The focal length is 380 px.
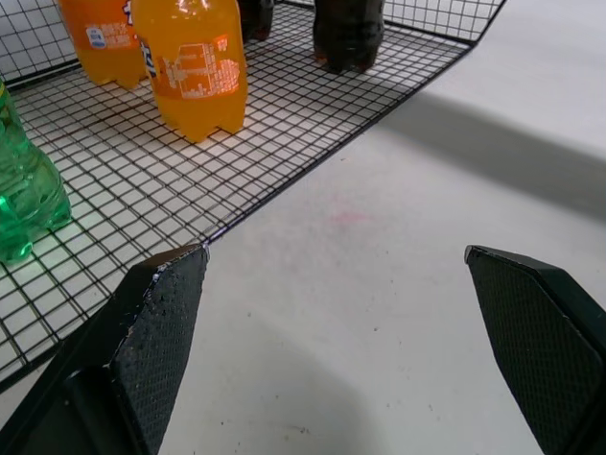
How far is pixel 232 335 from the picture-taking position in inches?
6.29

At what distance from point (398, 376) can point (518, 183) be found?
149mm

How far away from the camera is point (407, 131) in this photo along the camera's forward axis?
0.882 feet

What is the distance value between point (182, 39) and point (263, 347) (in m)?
0.175

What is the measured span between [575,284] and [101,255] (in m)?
0.200

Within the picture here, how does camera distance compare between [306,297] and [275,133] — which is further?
[275,133]

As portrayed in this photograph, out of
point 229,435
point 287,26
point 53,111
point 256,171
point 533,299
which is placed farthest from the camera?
point 287,26

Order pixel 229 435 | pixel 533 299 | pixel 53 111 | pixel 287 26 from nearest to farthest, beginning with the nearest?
pixel 533 299, pixel 229 435, pixel 53 111, pixel 287 26

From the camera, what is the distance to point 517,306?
0.080m

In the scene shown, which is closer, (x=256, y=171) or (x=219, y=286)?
(x=219, y=286)

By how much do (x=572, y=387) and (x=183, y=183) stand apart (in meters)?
0.216

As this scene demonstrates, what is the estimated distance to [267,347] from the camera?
0.511 feet

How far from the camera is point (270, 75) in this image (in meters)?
0.342

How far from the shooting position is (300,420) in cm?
13.6

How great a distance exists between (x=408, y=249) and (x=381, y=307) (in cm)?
3.9

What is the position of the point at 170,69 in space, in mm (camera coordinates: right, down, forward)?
(-79, -94, 223)

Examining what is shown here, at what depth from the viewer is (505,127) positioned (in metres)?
0.270

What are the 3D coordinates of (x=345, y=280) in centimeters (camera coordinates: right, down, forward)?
(2.0, 2.5, 18.0)

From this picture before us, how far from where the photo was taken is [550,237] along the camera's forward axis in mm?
195

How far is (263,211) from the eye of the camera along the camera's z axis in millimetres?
214

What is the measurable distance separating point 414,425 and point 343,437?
2.6 cm

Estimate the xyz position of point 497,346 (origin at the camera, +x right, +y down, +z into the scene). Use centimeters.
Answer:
(4.6, 2.8, 8.9)

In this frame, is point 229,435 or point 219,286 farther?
point 219,286
